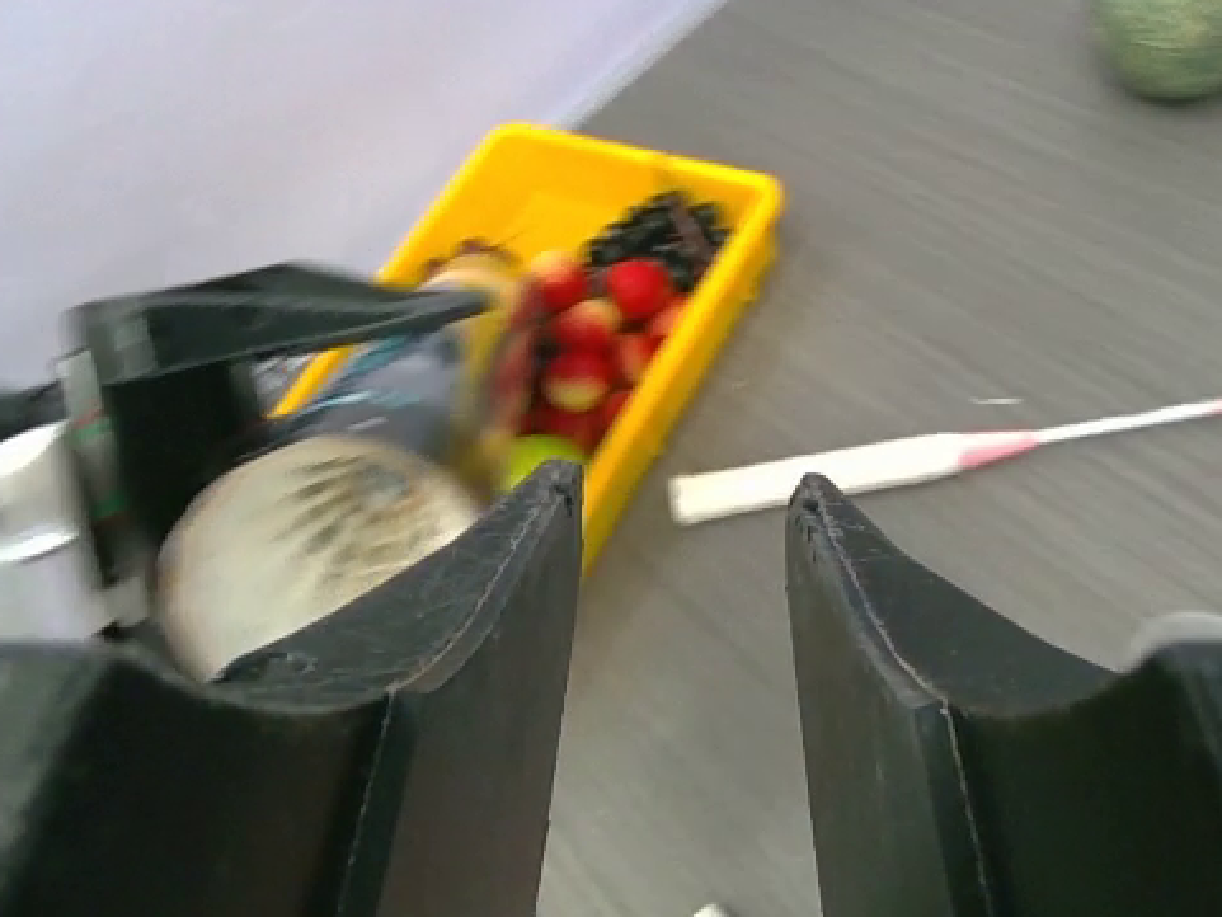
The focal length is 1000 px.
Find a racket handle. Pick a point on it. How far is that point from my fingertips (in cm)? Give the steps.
Where the fingertips would meet: pixel (678, 492), depth ≈ 14.9 cm
Racket handle: pixel (915, 461), depth ≈ 55.0 cm
Ahead = object depth - fingertip depth = 55.0 - 14.9 = 40.1 cm
Right of the fingertips ≈ 12.4 cm
Down from the fingertips ≈ 3.1 cm
Distance = sqrt(ahead^2 + right^2 + down^2) = sqrt(40.1^2 + 12.4^2 + 3.1^2) = 42.1 cm
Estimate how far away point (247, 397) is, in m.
0.34
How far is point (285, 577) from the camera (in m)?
0.21
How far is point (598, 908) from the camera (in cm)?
49.0
